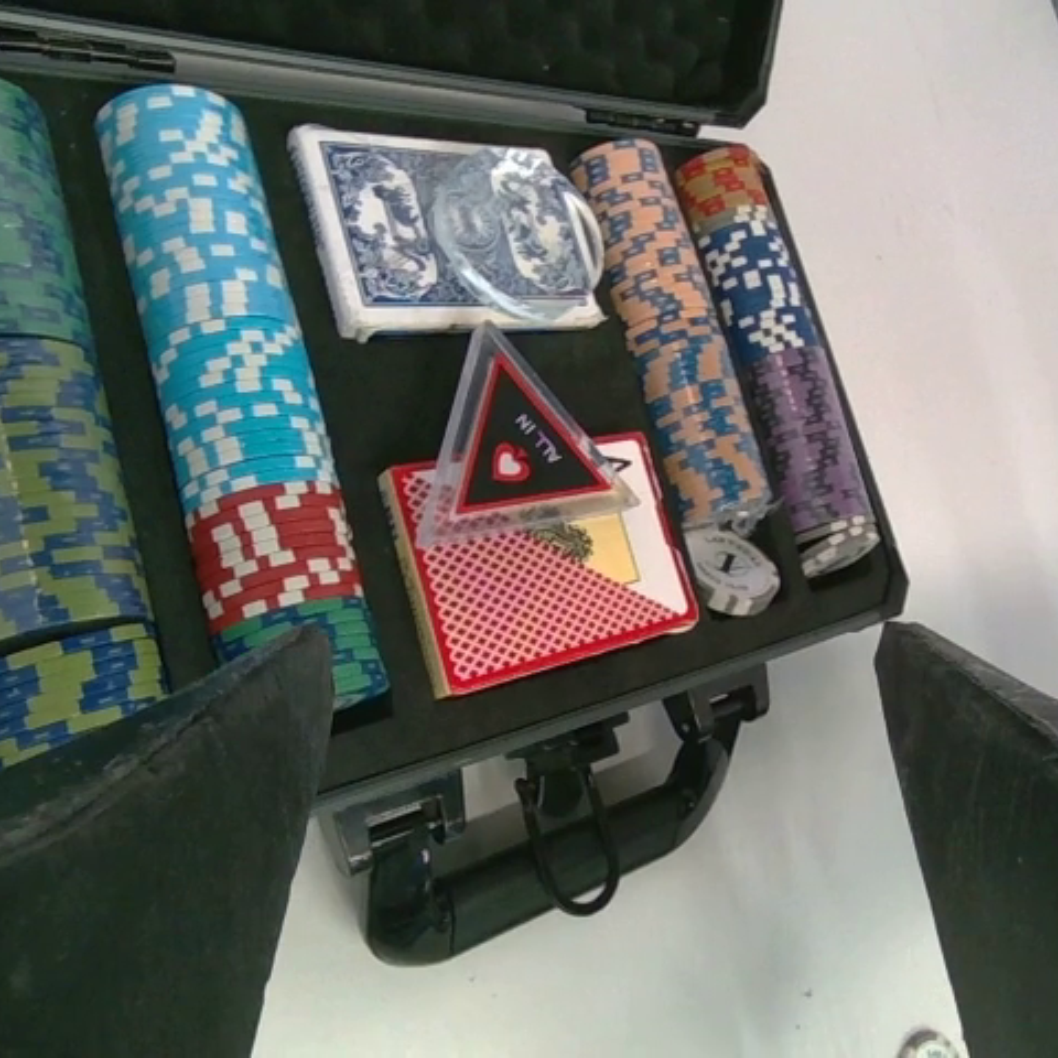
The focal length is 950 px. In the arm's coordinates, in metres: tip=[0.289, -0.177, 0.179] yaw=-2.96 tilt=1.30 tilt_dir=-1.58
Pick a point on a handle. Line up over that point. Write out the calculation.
Handle: pixel (558, 862)
Spot straight below the gripper: (352, 739)
Gap right in the image ≈ 0.079 m
Gap up in the image ≈ -0.028 m
Image right, in the arm's axes = (cos(yaw), sin(yaw)) = (cos(-2.96), sin(-2.96)) = (-0.984, -0.181)
Image up, in the arm's axes = (-sin(yaw), cos(yaw)) = (0.181, -0.984)
Move = gap right × image right + gap up × image up = 0.079 × (-0.984, -0.181) + (-0.028) × (0.181, -0.984) = (-0.083, 0.013) m
New position = tip + move = (0.289, -0.177) + (-0.083, 0.013) = (0.206, -0.164) m
Distance to move = √((-0.083)² + 0.013²) = 0.084 m
Already lined up (within 0.02 m)? 0.084 ≥ 0.02, so no
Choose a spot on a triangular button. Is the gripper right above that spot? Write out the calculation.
Triangular button: pixel (514, 441)
Spot straight below the gripper: (352, 739)
Gap right in the image ≈ 0.032 m
Gap up in the image ≈ 0.085 m
Image right, in the arm's axes = (cos(yaw), sin(yaw)) = (cos(-2.96), sin(-2.96)) = (-0.984, -0.181)
Image up, in the arm's axes = (-sin(yaw), cos(yaw)) = (0.181, -0.984)
Move = gap right × image right + gap up × image up = 0.032 × (-0.984, -0.181) + 0.085 × (0.181, -0.984) = (-0.016, -0.089) m
New position = tip + move = (0.289, -0.177) + (-0.016, -0.089) = (0.273, -0.266) m
Distance to move = √((-0.016)² + (-0.089)²) = 0.090 m
Lined up (within 0.02 m)? 0.090 ≥ 0.02, so no
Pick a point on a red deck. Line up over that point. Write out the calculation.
Red deck: pixel (536, 598)
Spot straight below the gripper: (352, 739)
Gap right in the image ≈ 0.048 m
Gap up in the image ≈ 0.043 m
Image right, in the arm's axes = (cos(yaw), sin(yaw)) = (cos(-2.96), sin(-2.96)) = (-0.984, -0.181)
Image up, in the arm's axes = (-sin(yaw), cos(yaw)) = (0.181, -0.984)
Move = gap right × image right + gap up × image up = 0.048 × (-0.984, -0.181) + 0.043 × (0.181, -0.984) = (-0.039, -0.051) m
New position = tip + move = (0.289, -0.177) + (-0.039, -0.051) = (0.250, -0.228) m
Distance to move = √((-0.039)² + (-0.051)²) = 0.064 m
Already lined up (within 0.02 m)? 0.064 ≥ 0.02, so no
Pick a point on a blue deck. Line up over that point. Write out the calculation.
Blue deck: pixel (391, 232)
Spot straight below the gripper: (352, 739)
Gap right in the image ≈ -0.006 m (measured in the arm's xy plane; from this camera angle, the point appears right of the landing spot)
Gap up in the image ≈ 0.148 m
Image right, in the arm's axes = (cos(yaw), sin(yaw)) = (cos(-2.96), sin(-2.96)) = (-0.984, -0.181)
Image up, in the arm's axes = (-sin(yaw), cos(yaw)) = (0.181, -0.984)
Move = gap right × image right + gap up × image up = -0.006 × (-0.984, -0.181) + 0.148 × (0.181, -0.984) = (0.033, -0.145) m
New position = tip + move = (0.289, -0.177) + (0.033, -0.145) = (0.322, -0.322) m
Distance to move = √(0.033² + (-0.145)²) = 0.149 m
Already lined up (within 0.02 m)? 0.149 ≥ 0.02, so no
